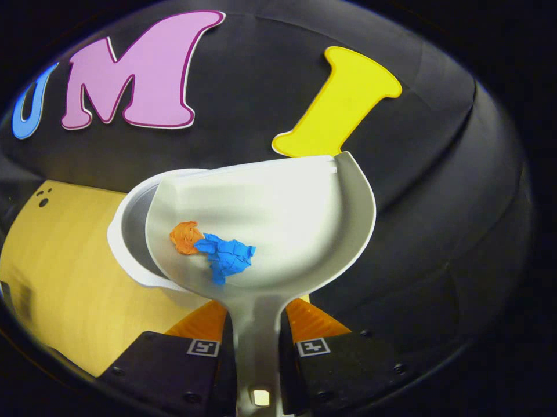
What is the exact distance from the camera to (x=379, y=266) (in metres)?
0.506

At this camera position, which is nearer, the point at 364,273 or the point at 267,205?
the point at 267,205

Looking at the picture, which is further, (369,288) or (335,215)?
(369,288)

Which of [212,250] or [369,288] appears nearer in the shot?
[212,250]

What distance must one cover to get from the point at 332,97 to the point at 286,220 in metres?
0.243

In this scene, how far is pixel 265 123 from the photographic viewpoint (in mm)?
281

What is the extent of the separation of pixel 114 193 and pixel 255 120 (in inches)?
19.20

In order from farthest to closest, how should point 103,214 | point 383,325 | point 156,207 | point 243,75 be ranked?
point 383,325
point 103,214
point 243,75
point 156,207

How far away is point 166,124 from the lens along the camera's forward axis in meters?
0.250

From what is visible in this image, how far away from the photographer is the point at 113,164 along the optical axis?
29.6 cm

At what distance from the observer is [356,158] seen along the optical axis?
1.192 feet

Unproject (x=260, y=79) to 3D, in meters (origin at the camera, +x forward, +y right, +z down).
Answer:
(0.212, -0.019, -0.219)

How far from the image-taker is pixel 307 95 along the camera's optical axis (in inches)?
9.47

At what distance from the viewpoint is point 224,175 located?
0.632 ft

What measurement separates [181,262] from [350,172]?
18.8 cm

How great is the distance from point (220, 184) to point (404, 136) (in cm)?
38.3

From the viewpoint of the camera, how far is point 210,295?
0.380 ft

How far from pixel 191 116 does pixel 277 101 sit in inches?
5.71

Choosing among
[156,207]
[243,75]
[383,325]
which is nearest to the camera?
[156,207]

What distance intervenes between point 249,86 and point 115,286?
0.487m

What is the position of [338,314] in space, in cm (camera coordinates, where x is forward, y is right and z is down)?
(61.4, 26.1, 48.1)

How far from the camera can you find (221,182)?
19.2 centimetres

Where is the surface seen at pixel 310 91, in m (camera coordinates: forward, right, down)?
(0.235, 0.056, -0.207)
